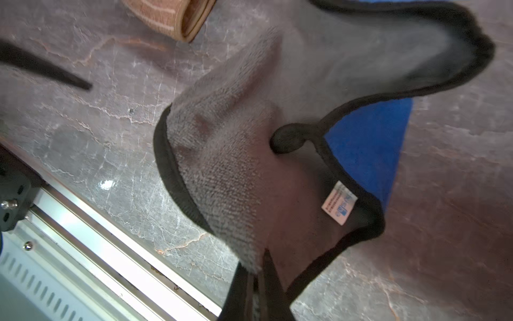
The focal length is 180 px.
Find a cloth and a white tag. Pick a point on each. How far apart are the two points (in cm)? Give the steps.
Cloth: at (396, 49), depth ≈ 17.8 cm
White tag: at (339, 203), depth ≈ 17.3 cm
Difference across the image ≈ 15.2 cm
Depth difference = 17.8 − 17.3 = 0.5 cm
Distance = √(difference across the image² + depth difference²) = √(15.2² + 0.5²) = 15.2 cm
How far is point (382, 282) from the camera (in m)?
0.171
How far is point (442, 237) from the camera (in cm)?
16.7
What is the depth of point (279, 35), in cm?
18.1
